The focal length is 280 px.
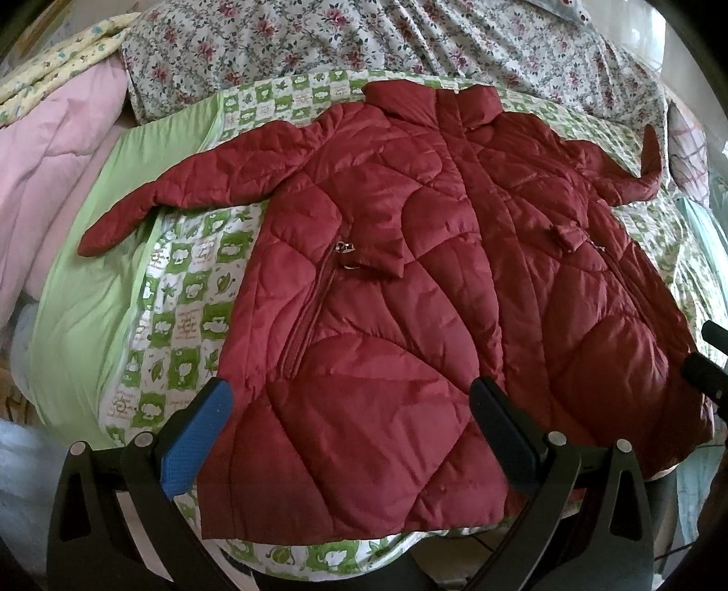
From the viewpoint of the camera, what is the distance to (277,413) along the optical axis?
0.168 meters

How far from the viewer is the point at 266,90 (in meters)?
0.462

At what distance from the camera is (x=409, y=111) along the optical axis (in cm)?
38.6

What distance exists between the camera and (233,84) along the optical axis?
0.462 metres

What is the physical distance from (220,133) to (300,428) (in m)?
0.587

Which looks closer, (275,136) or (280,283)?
(280,283)

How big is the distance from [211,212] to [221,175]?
5.4 cm

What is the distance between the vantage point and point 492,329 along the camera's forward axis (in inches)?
8.50

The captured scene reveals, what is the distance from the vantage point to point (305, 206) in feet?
0.931

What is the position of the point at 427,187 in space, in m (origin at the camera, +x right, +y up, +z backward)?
(0.088, 0.125, -0.294)

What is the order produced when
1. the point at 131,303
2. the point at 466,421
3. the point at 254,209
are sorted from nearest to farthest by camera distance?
the point at 466,421 < the point at 131,303 < the point at 254,209

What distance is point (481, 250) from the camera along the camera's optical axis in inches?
10.02

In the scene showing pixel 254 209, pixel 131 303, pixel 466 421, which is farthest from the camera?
pixel 254 209

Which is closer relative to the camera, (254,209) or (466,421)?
(466,421)

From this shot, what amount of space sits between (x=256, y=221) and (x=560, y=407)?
0.383m

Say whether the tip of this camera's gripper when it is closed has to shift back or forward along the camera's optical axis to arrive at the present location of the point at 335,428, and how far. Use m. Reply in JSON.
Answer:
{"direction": "forward", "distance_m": 0.029}

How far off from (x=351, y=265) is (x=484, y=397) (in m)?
0.174

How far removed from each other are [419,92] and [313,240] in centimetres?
37.2

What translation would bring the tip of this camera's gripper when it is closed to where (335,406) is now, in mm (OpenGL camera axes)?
(-10, -36, -40)

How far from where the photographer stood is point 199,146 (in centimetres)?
45.9

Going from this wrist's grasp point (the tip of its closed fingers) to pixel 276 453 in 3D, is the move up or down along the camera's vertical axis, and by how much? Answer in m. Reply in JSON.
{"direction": "down", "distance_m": 0.061}

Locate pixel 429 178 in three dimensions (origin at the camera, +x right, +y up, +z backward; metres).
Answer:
(0.094, 0.140, -0.303)

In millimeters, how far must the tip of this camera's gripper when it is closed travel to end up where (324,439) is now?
59

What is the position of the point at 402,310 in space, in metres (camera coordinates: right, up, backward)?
(0.042, -0.011, -0.225)

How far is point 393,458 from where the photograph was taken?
0.152 meters

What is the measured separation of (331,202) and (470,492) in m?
0.298

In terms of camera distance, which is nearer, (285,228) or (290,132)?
(285,228)
